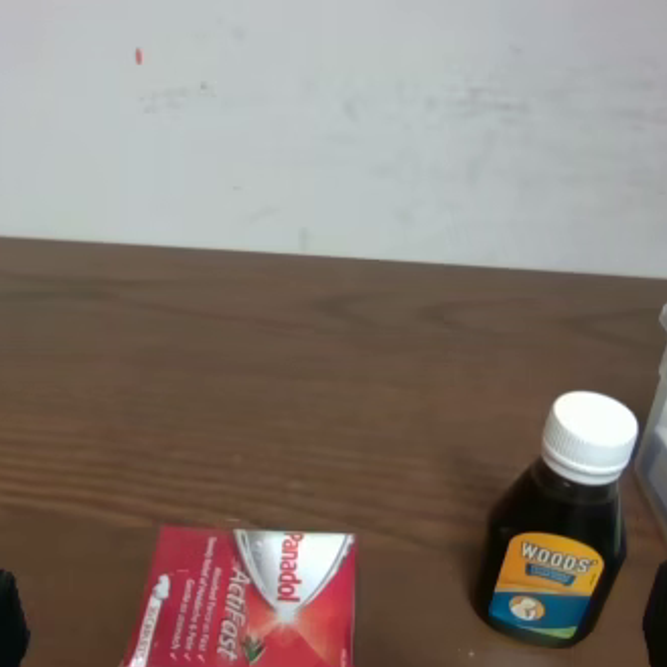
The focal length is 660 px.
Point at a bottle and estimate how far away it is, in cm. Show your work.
Position in the image: (554, 530)
Edges: (504, 498), (623, 538)
Size in the image = √((623 − 504)² + (538 − 498)²) = 126 px
Real size ≈ 4.6 cm
Distance = focal length × real size / size in the image = 660 × 4.6 / 126 = 24.1 cm
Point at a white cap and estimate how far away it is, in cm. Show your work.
Position in the image: (590, 428)
Edges: (575, 482), (601, 396)
Size in the image = √((601 − 575)² + (482 − 396)²) = 90 px
Real size ≈ 3.3 cm
Distance = focal length × real size / size in the image = 660 × 3.3 / 90 = 24.2 cm
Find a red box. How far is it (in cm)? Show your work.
Position in the image: (240, 657)
Edges: (140, 622), (351, 630)
Size in the image = √((351 − 140)² + (630 − 622)²) = 211 px
Real size ≈ 8.0 cm
Distance = focal length × real size / size in the image = 660 × 8.0 / 211 = 25.0 cm
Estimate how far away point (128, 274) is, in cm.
57.7
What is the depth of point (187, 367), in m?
0.46
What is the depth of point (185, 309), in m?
0.53
